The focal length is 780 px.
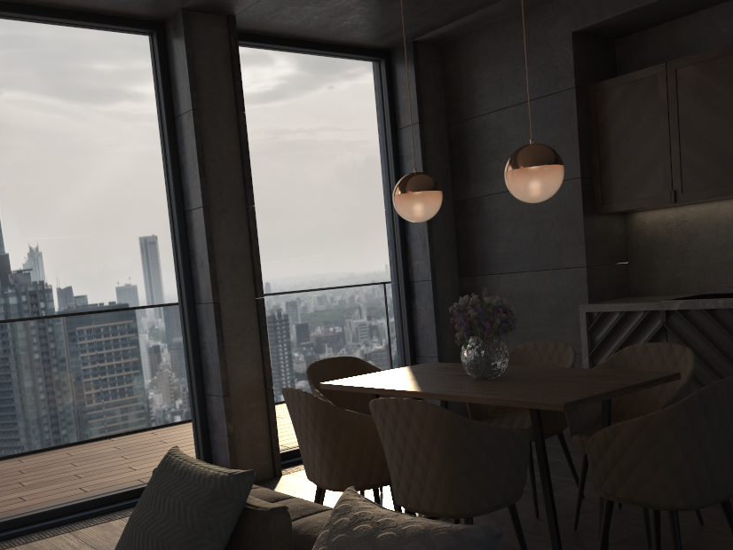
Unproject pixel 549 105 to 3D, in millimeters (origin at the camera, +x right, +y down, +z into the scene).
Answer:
(1257, -1159, 5608)

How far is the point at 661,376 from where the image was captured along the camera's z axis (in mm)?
3170

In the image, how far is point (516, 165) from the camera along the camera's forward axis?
3240mm

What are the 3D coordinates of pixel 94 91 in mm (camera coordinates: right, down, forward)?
(-1655, -1109, 4836)

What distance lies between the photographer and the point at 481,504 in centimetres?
275

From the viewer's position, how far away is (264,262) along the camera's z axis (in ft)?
18.1

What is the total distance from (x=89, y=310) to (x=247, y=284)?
1.01 m

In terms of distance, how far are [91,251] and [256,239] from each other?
1042 mm

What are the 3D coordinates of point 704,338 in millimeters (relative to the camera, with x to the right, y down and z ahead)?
(1994, 380, 4710)

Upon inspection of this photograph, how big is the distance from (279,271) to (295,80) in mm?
1387

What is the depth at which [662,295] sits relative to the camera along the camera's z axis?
555 cm

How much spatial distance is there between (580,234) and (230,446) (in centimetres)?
276

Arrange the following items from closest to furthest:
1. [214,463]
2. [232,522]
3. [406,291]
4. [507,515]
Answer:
1. [232,522]
2. [507,515]
3. [214,463]
4. [406,291]

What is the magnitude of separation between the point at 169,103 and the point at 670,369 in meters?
3.40

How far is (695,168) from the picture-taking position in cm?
498

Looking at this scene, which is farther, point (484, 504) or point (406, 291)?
point (406, 291)

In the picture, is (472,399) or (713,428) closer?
(713,428)

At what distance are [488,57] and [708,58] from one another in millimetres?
1618

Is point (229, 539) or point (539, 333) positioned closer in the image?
point (229, 539)

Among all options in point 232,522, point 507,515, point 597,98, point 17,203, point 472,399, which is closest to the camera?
point 232,522

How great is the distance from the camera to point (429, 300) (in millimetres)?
6165

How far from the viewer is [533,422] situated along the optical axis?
3042 mm

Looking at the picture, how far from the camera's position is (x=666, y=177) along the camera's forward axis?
5.12m
